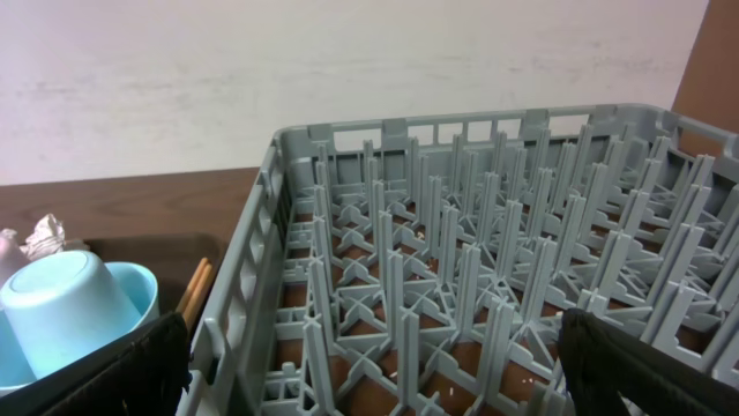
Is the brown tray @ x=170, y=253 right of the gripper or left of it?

Left.

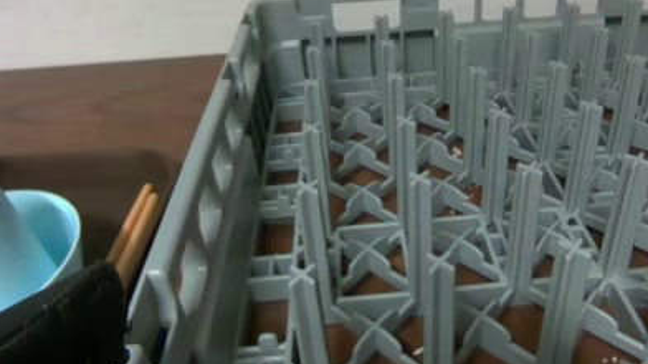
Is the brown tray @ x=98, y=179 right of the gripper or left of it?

Left.

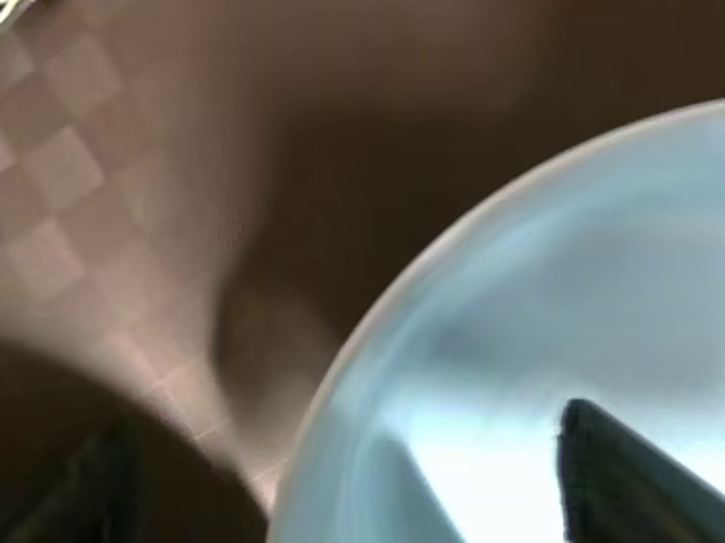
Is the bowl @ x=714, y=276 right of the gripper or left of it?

Right.

